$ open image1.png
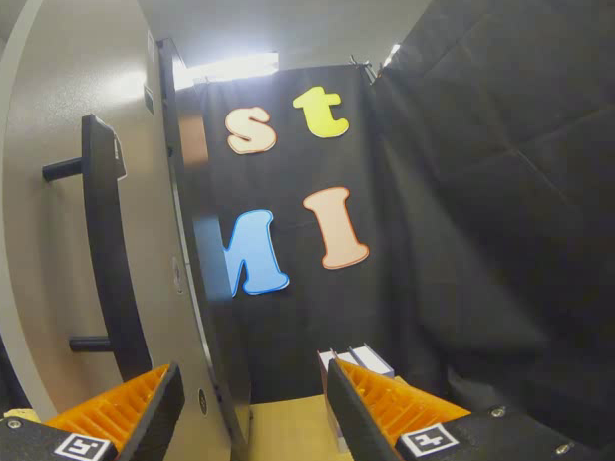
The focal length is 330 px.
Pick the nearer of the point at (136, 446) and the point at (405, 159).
the point at (136, 446)

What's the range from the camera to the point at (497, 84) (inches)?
24.6 inches

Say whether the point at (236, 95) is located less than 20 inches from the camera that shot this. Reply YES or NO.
NO

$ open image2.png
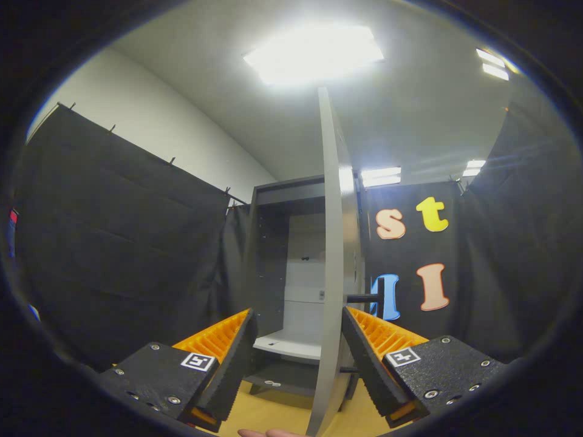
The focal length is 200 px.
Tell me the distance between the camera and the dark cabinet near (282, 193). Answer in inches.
26.7 inches

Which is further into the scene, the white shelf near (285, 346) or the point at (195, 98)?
the point at (195, 98)

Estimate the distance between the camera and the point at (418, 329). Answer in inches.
28.8 inches

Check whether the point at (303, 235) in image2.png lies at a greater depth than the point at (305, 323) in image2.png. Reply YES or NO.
YES

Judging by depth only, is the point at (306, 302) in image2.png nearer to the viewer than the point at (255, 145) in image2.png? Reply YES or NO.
YES

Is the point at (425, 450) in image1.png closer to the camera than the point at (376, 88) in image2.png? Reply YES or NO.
YES

